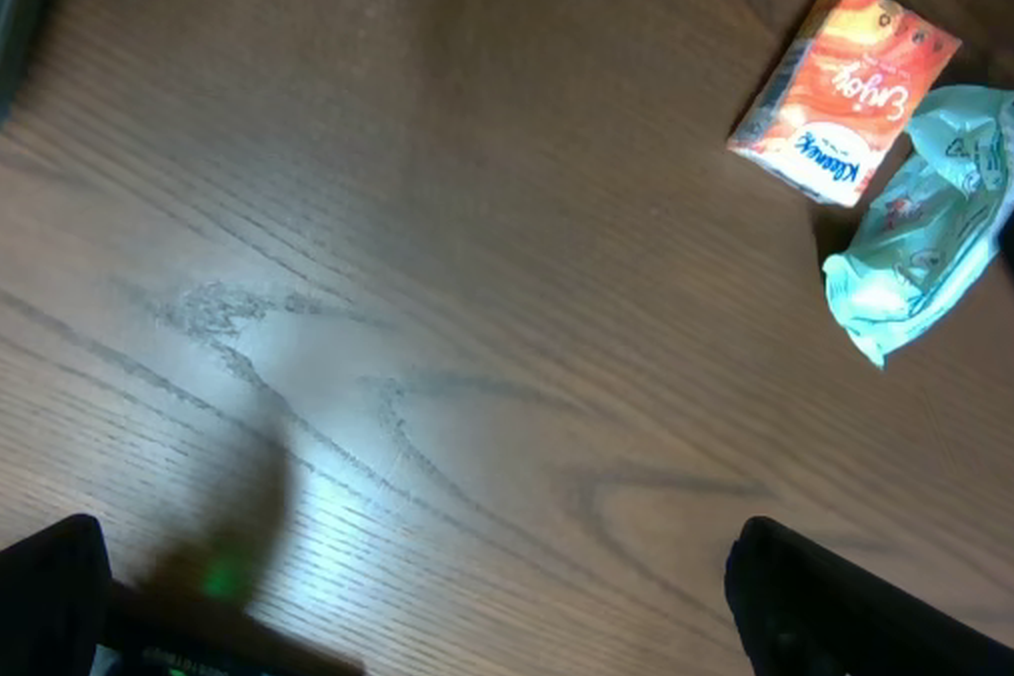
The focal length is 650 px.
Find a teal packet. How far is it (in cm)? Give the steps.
Position in the image: (917, 259)
Opposite edges: (894, 178), (991, 259)
Size in the image = √((991 − 894)² + (259 − 178)²) = 126 px
Physical size ≈ 5.2 cm
Depth = focal length × physical size ÷ size in the image = 650 × 5.2 ÷ 126 = 26.8 cm
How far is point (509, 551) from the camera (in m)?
0.34
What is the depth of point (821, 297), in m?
0.31
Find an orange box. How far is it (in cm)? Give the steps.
Position in the image: (867, 55)
Opposite edges: (784, 56), (901, 130)
Size in the image = √((901 − 784)² + (130 − 56)²) = 138 px
Physical size ≈ 5.4 cm
Depth = focal length × physical size ÷ size in the image = 650 × 5.4 ÷ 138 = 25.4 cm
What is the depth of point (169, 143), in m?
0.28
